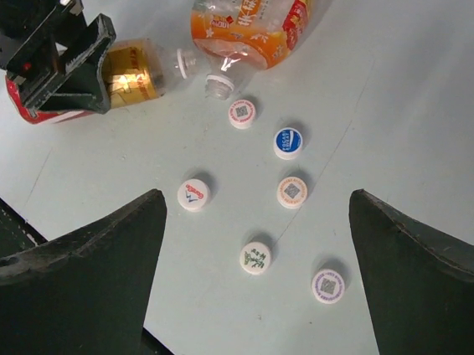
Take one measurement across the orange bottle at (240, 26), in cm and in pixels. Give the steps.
Real span ≈ 12.1 cm
Endpoints: (191, 26), (306, 26)
Span in pixels = 306 − 191 = 115 px
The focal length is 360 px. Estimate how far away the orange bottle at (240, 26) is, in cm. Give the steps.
Depth = focal length × real span ÷ span in pixels = 360 × 12.1 ÷ 115 = 37.9 cm
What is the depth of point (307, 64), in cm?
40.0
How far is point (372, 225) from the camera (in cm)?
11.8
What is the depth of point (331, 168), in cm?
36.2
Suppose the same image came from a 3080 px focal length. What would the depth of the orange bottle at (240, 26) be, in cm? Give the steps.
Depth = focal length × real span ÷ span in pixels = 3080 × 12.1 ÷ 115 = 324.1 cm
